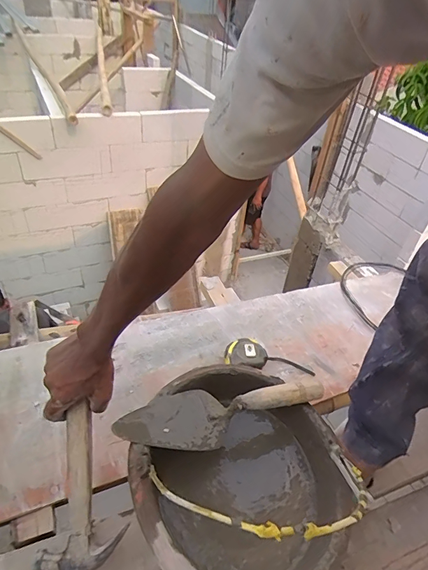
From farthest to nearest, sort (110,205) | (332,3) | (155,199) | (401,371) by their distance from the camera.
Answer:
1. (110,205)
2. (401,371)
3. (155,199)
4. (332,3)

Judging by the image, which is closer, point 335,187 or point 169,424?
point 169,424

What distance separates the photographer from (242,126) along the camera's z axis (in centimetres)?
29.0

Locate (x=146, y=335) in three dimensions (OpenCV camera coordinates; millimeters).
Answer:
(-150, 112, 842)

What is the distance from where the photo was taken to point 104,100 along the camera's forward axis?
2356mm

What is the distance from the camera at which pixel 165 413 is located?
508 millimetres

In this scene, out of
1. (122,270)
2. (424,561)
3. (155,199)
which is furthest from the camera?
(424,561)

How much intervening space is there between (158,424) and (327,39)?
1.465 ft

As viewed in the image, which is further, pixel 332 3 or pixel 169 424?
pixel 169 424

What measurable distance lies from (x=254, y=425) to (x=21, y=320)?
0.601 m

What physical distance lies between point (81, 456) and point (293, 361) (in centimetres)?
50.9

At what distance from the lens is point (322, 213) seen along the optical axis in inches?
58.94

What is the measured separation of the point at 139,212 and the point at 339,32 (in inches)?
104.69

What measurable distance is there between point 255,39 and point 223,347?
26.84 inches

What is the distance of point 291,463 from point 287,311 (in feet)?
1.621

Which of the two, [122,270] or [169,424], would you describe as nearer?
[122,270]

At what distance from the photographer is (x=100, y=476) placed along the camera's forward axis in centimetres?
61.9

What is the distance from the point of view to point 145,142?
8.446 ft

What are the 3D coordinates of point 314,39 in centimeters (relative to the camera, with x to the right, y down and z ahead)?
(5.9, -14.5, 22.4)

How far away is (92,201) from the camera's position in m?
2.791

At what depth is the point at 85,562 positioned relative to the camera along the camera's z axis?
19.54 inches

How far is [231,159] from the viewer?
0.305 metres

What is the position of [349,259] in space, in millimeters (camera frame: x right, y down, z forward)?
(520, -99, 1459)
